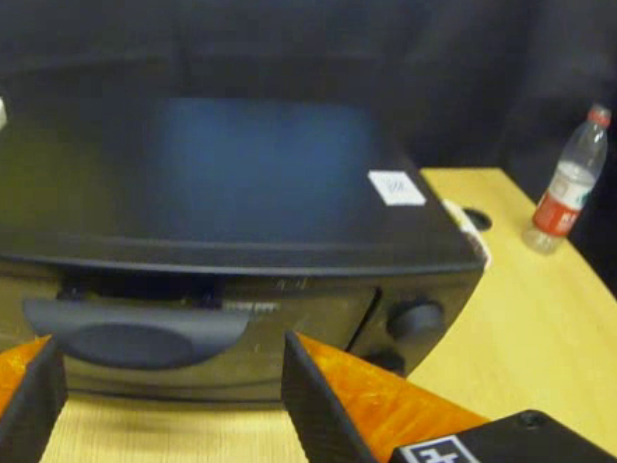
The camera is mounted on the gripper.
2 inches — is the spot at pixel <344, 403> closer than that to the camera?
No.
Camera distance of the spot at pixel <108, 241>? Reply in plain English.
From the lens, the spot at pixel <108, 241> is about 8.1 inches away.
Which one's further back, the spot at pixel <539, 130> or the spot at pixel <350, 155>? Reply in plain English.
Between the spot at pixel <539, 130> and the spot at pixel <350, 155>, the one lying at greater depth is the spot at pixel <539, 130>.
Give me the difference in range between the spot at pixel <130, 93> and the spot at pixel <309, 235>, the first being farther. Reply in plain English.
The depth of the spot at pixel <130, 93> exceeds that of the spot at pixel <309, 235> by 14.8 inches.
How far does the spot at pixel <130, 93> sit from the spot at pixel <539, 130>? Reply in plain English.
Measured point to point, the spot at pixel <539, 130> and the spot at pixel <130, 93> are 32.2 inches apart.
